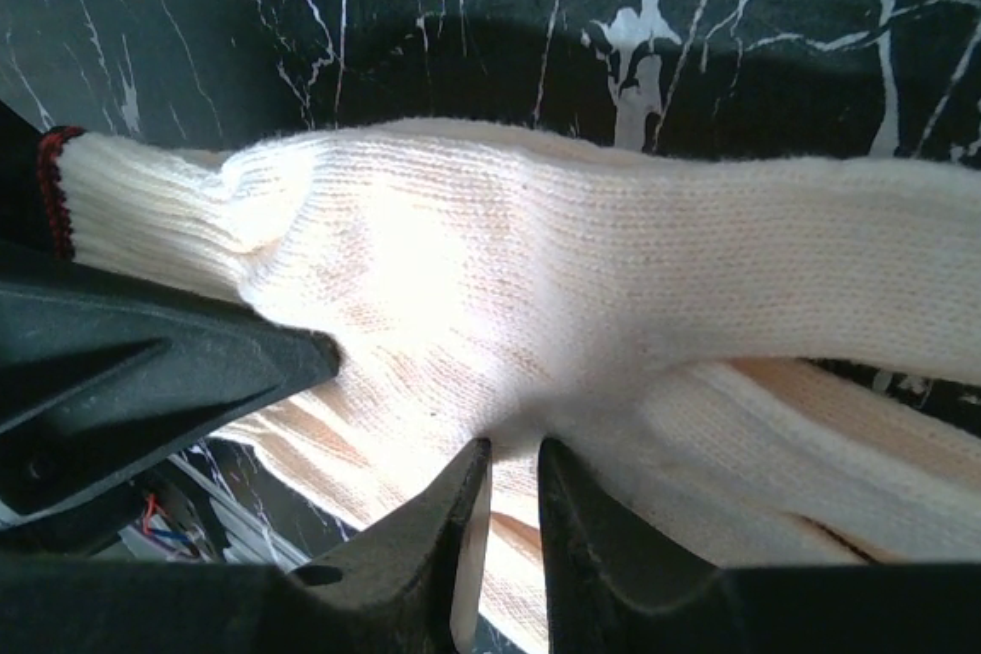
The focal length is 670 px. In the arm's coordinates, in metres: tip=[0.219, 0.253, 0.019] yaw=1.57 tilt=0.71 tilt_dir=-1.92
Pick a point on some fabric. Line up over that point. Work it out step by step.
Fabric: pixel (516, 285)
Spot straight below the gripper: (516, 452)
Error right in the picture ≈ 0.004 m
Error up in the picture ≈ 0.046 m
Picture right, in the arm's axes = (cos(yaw), sin(yaw)) = (cos(1.57), sin(1.57)) = (0.001, 1.000)
Picture up, in the arm's axes = (-sin(yaw), cos(yaw)) = (-1.000, 0.001)
Move = error right × picture right + error up × picture up = 0.004 × (0.001, 1.000) + 0.046 × (-1.000, 0.001) = (-0.046, 0.004) m
New position = tip + move = (0.219, 0.253) + (-0.046, 0.004) = (0.173, 0.257) m
Distance to move = √((-0.046)² + 0.004²) = 0.046 m
Already lined up (within 0.02 m)? 0.046 ≥ 0.02, so no
